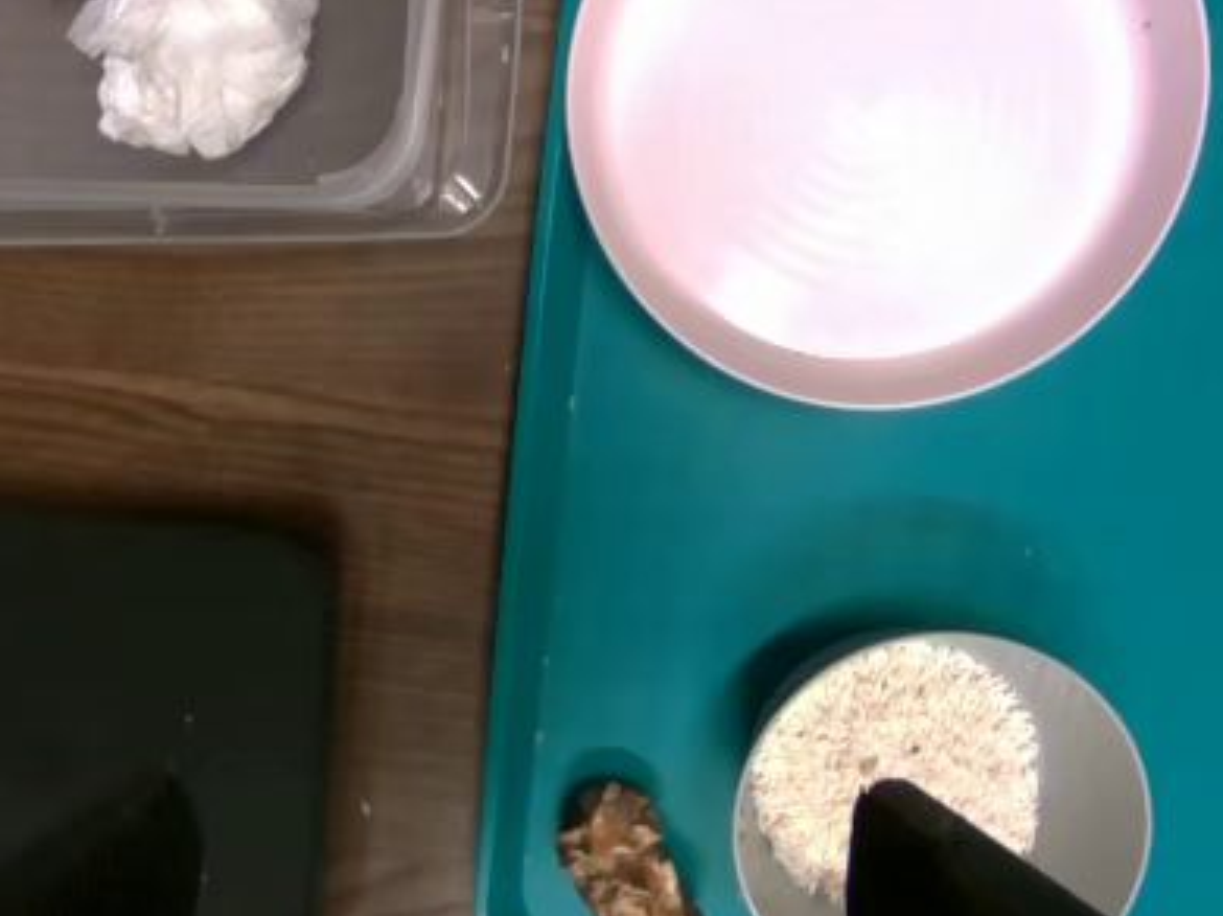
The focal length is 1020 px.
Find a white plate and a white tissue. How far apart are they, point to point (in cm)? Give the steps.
White plate: at (889, 76), depth ≈ 31.7 cm
White tissue: at (199, 20), depth ≈ 29.3 cm
Gap in the image plane ≈ 20.8 cm
Depth gap = 31.7 - 29.3 = 2.4 cm
Total distance = √(gap in the image plane² + depth gap²) = √(20.8² + 2.4²) = 20.9 cm
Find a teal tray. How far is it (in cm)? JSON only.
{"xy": [1105, 516], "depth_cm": 33.0}
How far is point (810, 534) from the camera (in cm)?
33.7
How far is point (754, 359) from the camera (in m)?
0.32
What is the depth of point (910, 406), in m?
0.32
